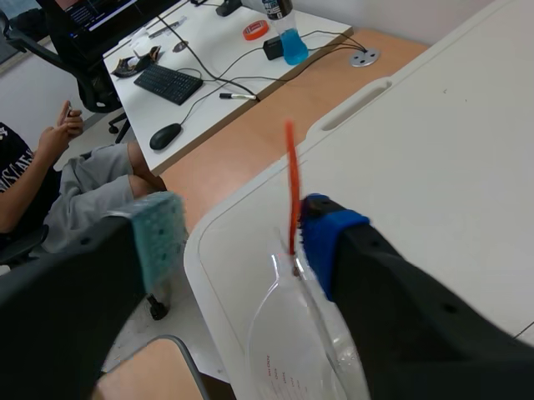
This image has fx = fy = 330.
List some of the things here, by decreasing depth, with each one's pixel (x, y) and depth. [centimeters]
black office chair: [99, 97], 221.7 cm
black keyboard: [177, 87], 107.7 cm
computer monitor: [94, 27], 106.5 cm
black power adapter: [273, 47], 93.8 cm
black computer mouse: [160, 140], 90.6 cm
plastic bottle: [280, 12], 80.4 cm

